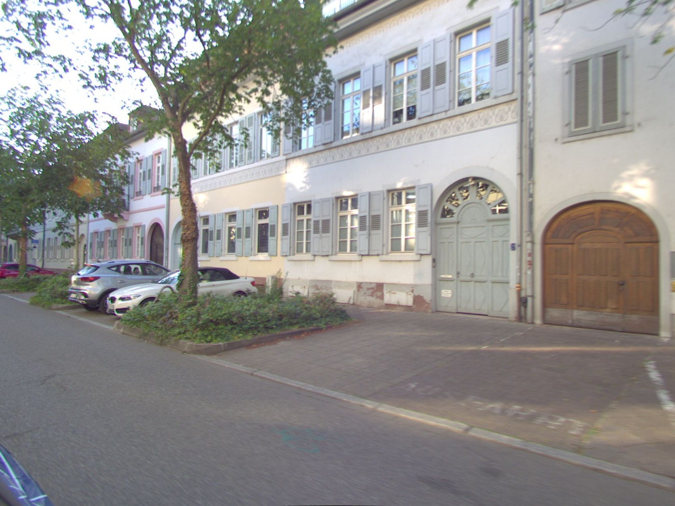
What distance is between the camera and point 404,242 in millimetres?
12702

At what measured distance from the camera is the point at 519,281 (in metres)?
10.2

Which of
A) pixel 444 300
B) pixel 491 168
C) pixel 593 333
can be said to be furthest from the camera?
pixel 444 300

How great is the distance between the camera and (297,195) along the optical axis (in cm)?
1591

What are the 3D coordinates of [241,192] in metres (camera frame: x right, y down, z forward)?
(-4.22, -2.58, 18.46)

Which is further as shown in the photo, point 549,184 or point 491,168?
point 491,168

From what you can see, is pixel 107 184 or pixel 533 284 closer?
pixel 533 284

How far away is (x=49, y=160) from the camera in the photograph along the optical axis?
15289mm

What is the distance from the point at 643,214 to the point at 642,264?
0.99m

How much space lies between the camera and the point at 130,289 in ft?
37.6

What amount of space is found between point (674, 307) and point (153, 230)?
24583mm

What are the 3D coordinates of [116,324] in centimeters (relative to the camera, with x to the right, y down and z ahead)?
(-522, 163, 997)

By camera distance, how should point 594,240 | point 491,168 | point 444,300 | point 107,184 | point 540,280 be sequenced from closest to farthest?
point 594,240, point 540,280, point 491,168, point 444,300, point 107,184

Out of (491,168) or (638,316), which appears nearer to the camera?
(638,316)

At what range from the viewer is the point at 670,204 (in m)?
8.22

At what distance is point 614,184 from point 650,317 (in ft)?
9.02

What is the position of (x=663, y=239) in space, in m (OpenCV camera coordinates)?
(6.49, -0.27, 8.39)

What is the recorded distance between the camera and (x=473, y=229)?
11.3 m

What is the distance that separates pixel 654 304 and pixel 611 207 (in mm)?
2110

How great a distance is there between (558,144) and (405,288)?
5.34 meters

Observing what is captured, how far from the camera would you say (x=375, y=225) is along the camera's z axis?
518 inches

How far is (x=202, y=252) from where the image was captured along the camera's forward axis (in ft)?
69.6

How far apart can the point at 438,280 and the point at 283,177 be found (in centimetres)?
768
